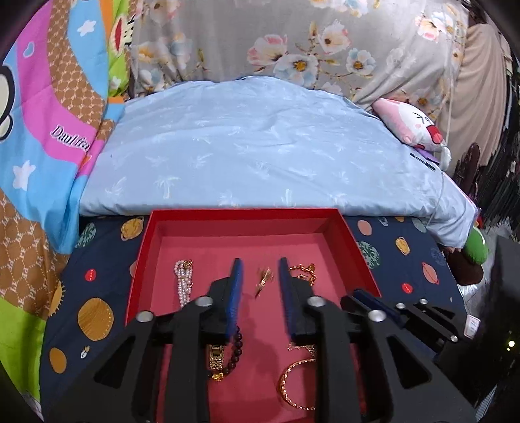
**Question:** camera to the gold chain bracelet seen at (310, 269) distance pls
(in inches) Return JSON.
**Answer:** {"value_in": 9.3}

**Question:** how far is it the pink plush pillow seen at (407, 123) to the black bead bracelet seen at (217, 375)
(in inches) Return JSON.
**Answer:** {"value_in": 42.1}

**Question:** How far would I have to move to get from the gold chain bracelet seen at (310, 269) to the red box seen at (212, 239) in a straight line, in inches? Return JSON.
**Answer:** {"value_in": 5.1}

